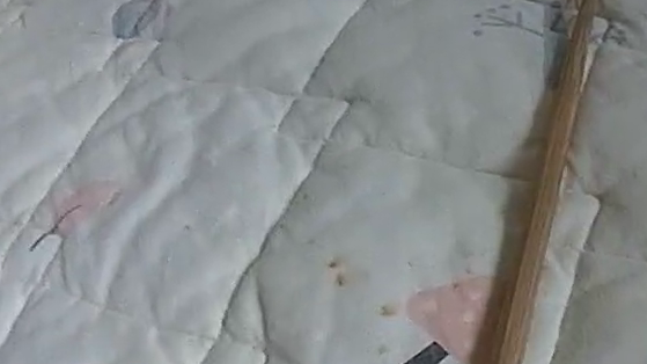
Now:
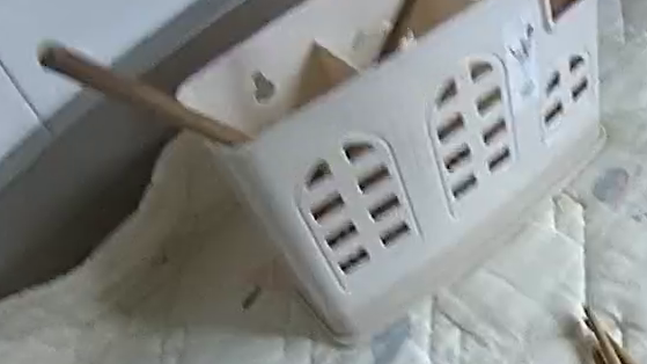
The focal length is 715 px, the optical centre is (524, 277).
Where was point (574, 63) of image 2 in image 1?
out of view
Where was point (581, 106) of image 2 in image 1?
out of view
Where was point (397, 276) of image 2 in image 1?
out of view
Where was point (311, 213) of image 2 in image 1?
out of view
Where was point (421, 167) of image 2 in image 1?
out of view
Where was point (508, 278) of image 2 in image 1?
out of view
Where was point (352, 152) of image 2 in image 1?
out of view
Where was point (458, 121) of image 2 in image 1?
out of view
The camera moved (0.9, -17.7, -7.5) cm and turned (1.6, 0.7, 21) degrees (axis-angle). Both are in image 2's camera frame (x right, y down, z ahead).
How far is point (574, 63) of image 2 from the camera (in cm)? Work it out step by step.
Same point in image 1: out of view, so can't triangulate
Depth by eye ≈ 34.4 cm
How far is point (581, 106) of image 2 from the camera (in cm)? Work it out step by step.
Same point in image 1: out of view, so can't triangulate
Depth by eye ≈ 37.2 cm
